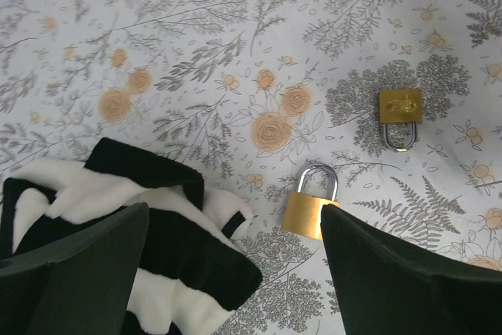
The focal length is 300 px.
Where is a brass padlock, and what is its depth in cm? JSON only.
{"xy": [304, 204], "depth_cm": 28.4}
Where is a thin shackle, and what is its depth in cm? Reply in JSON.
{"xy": [323, 167], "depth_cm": 29.2}
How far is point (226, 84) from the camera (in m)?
0.320
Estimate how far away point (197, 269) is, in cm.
27.1
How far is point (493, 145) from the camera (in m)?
0.272
